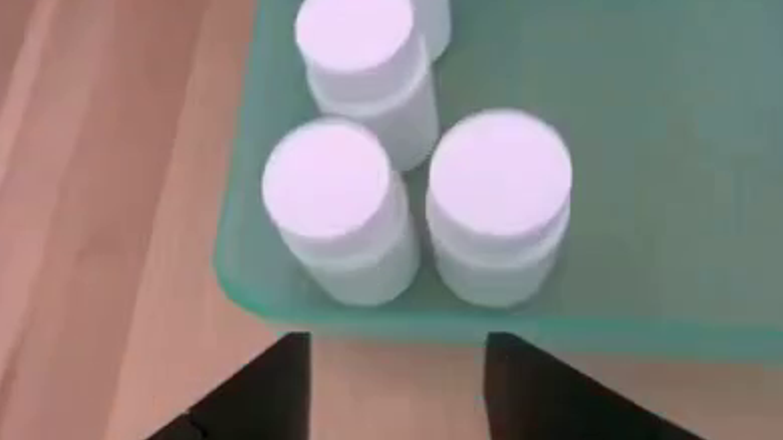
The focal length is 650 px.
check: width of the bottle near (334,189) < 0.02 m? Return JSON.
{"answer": false}
